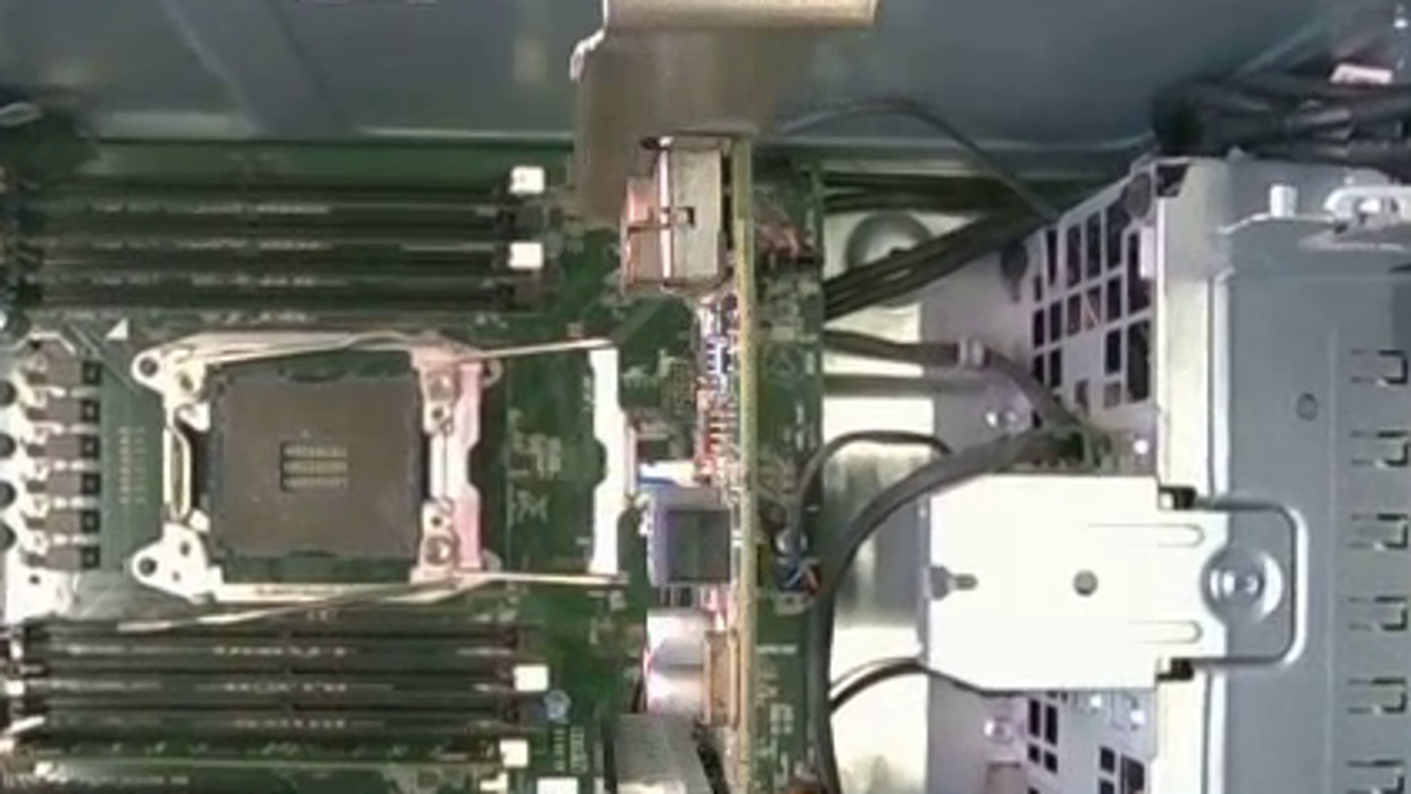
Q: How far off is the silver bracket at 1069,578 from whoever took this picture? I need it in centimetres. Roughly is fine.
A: 30 centimetres
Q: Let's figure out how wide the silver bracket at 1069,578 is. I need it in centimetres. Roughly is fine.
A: 5 centimetres
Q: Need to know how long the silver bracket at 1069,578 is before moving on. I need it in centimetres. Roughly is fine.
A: 8 centimetres
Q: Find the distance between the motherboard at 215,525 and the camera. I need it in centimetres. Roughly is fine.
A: 37 centimetres
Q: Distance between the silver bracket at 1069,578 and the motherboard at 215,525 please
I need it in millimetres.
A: 227 millimetres
